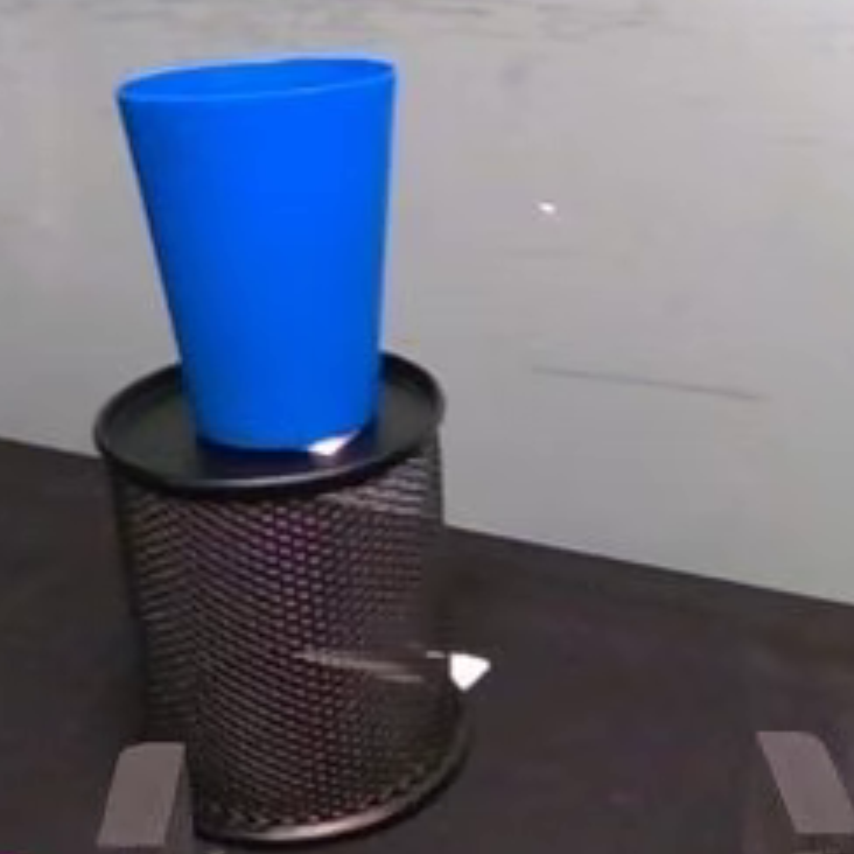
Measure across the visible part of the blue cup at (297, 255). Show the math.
Physical size ≈ 5.2 cm
Edge pixels: (155, 255), (386, 255)
Apparent size = 386 - 155 = 231 px
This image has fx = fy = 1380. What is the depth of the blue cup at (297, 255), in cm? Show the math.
Distance from the camera = focal length * physical size / apparent size = 1380 * 5.2 / 231 = 31.1 cm
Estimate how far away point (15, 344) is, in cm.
97.5
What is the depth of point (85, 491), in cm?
52.9
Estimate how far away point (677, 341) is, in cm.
71.4
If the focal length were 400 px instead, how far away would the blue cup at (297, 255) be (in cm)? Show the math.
Distance from the camera = focal length * physical size / apparent size = 400 * 5.2 / 231 = 9.0 cm
